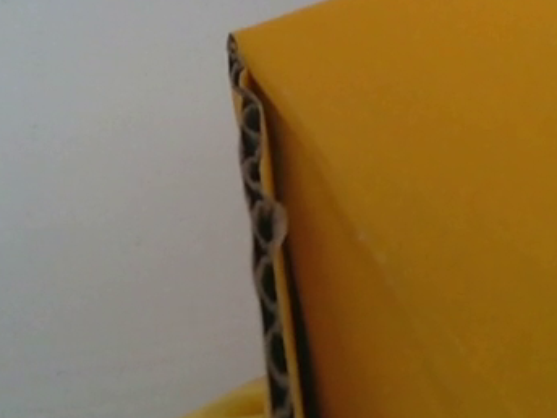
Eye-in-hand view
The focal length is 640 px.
**Question:** The point at <203, 310> from the paper box at <546, 243>, distance, in cm? Round it. Return JSON.
**Answer:** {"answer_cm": 13}

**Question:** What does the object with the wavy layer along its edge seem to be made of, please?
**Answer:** It seems to be made of corrugated cardboard.

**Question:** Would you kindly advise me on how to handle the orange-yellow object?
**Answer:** Please grip it gently, so that its exposed edge isn't crushed or torn.

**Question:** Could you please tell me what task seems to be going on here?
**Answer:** Possibly handling or inspecting packaging

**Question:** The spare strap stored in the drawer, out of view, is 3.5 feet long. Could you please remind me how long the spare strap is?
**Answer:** 3.5 feet

